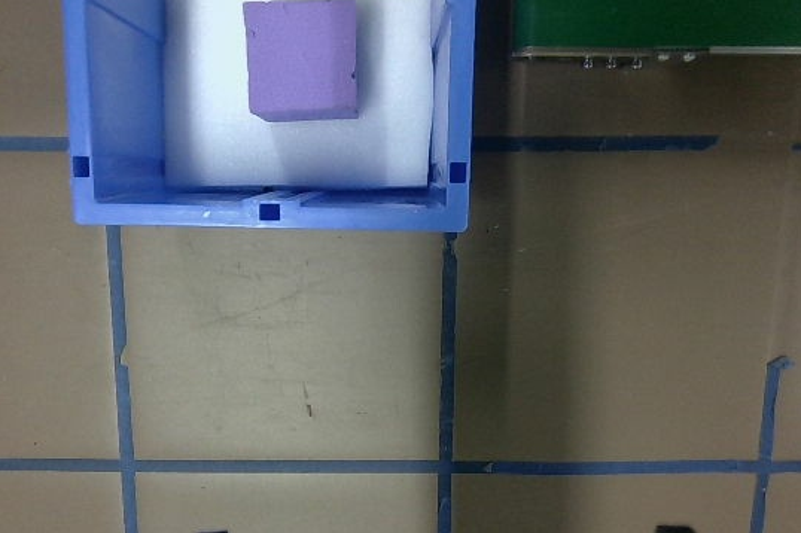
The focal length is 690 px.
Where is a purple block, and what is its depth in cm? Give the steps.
Position in the image: (301, 43)
Endpoints: (247, 62), (354, 59)
Size in the image = sqrt((354 - 247)**2 + (62 - 59)**2) = 107 px
Real size ~ 6.8 cm
Distance from the camera = focal length * real size / size in the image = 690 * 6.8 / 107 = 43.9 cm
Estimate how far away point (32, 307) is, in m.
0.576
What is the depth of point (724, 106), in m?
0.526
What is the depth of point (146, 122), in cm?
47.3
